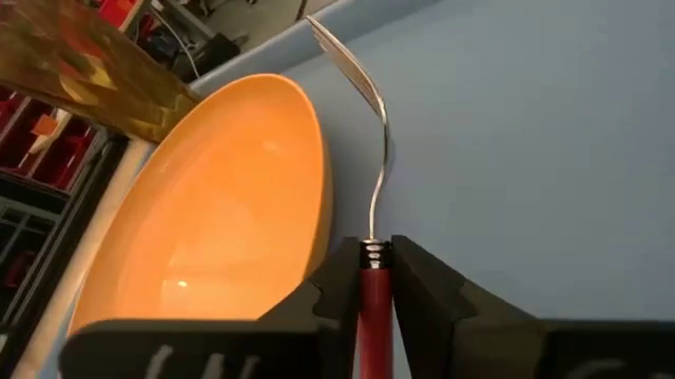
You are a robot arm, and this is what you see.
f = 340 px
**Question:** Could you check which is nearer to the camera, the spot at (558, 315) or the tray seen at (526, 137)?
**Answer:** The spot at (558, 315)

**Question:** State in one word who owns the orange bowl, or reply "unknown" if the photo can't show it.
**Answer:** Unknown

**Question:** Guess how far the spot at (23, 186) is from the lens.
**Answer:** 102.0 inches

**Question:** So how far away from us is the spot at (12, 243) in this picture?
**Answer:** 95.7 inches

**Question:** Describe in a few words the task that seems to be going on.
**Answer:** Gripping a fork

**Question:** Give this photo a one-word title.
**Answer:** Tableware

